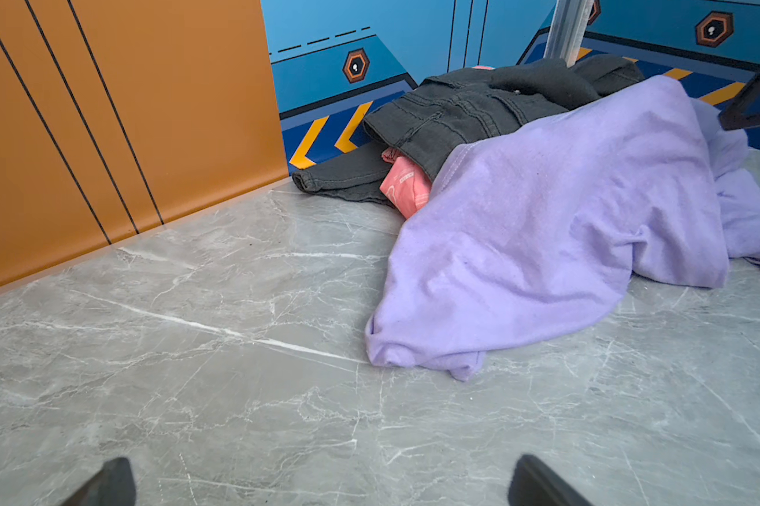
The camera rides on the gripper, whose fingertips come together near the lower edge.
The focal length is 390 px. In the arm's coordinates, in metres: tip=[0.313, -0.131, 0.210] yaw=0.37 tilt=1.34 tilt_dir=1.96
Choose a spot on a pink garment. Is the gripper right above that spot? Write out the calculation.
Pink garment: at (406, 187)
Going straight down, the gripper lands: below the picture
Gap right in the picture ≈ 0.085 m
Gap up in the picture ≈ 0.353 m
Picture right, in the arm's axes = (cos(yaw), sin(yaw)) = (cos(0.37), sin(0.37)) = (0.932, 0.362)
Picture up, in the arm's axes = (-sin(yaw), cos(yaw)) = (-0.362, 0.932)
Move = gap right * picture right + gap up * picture up = 0.085 * (0.932, 0.362) + 0.353 * (-0.362, 0.932) = (-0.049, 0.360) m
New position = tip + move = (0.313, -0.131) + (-0.049, 0.360) = (0.264, 0.229) m
Distance to move = sqrt((-0.049)^2 + 0.360^2) = 0.363 m
Lined up (within 0.02 m)? 0.363 >= 0.02, so no
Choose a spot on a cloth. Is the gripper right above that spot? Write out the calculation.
Cloth: at (614, 189)
Going straight down, the gripper lands: below the picture
Gap right in the picture ≈ 0.257 m
Gap up in the picture ≈ 0.265 m
Picture right, in the arm's axes = (cos(yaw), sin(yaw)) = (cos(0.37), sin(0.37)) = (0.932, 0.362)
Picture up, in the arm's axes = (-sin(yaw), cos(yaw)) = (-0.362, 0.932)
Move = gap right * picture right + gap up * picture up = 0.257 * (0.932, 0.362) + 0.265 * (-0.362, 0.932) = (0.144, 0.340) m
New position = tip + move = (0.313, -0.131) + (0.144, 0.340) = (0.457, 0.209) m
Distance to move = sqrt(0.144^2 + 0.340^2) = 0.369 m
Lined up (within 0.02 m)? 0.369 >= 0.02, so no
